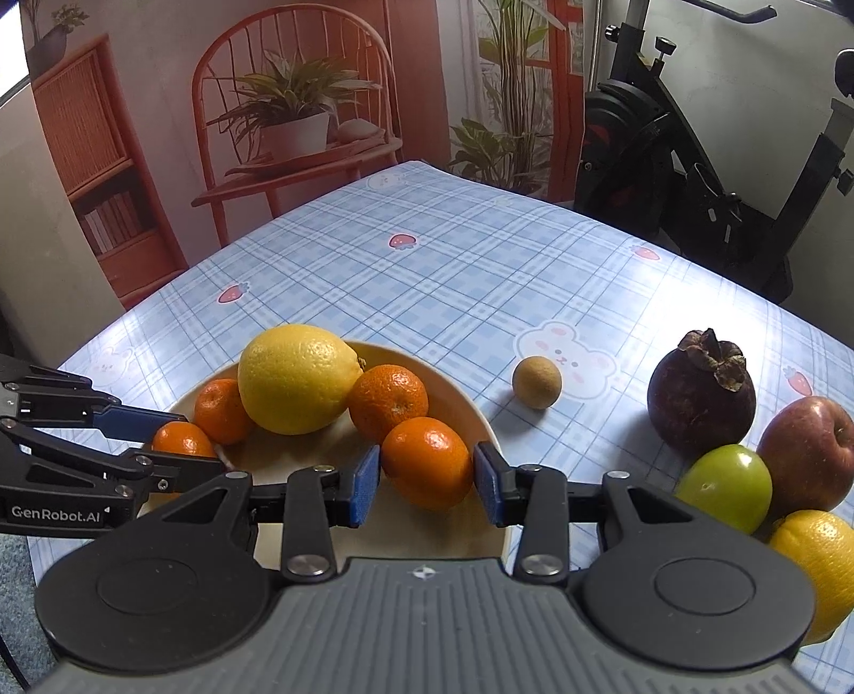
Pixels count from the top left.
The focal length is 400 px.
Locate a mangosteen and estimate the distance from the camera (centimetres). (Use "none" if it's out of view.)
(701,397), 14.4 cm
Find a green apple. Give the pixel, then the depth in centimetres. (Use "none" if it's out of view.)
(726,488), 11.9 cm
distance from camera to the small brown fruit? (Use "none" if it's out of view.)
19.3 cm, roughly.
Camera-to-blue checked desk seen at (481,268) range? (Use "none" if it's out of view.)
About 30.3 cm from the camera.
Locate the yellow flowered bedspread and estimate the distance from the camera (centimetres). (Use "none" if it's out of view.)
none
